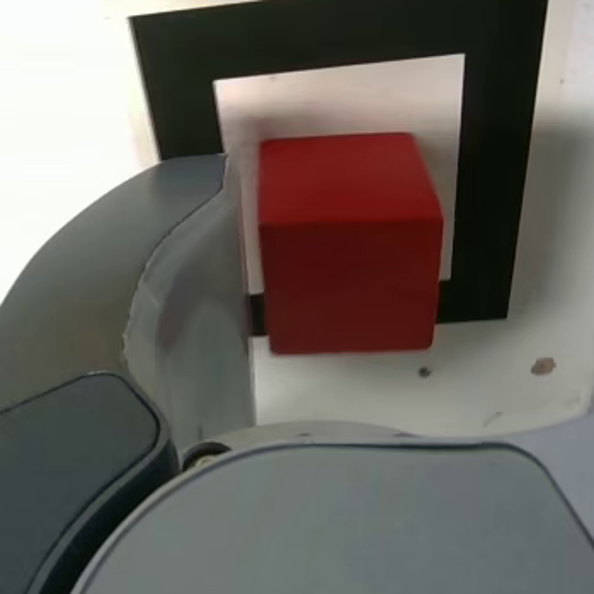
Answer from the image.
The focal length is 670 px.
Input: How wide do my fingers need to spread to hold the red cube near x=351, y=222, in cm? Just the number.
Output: 3.9
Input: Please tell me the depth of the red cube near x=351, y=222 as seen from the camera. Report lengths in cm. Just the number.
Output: 14.2
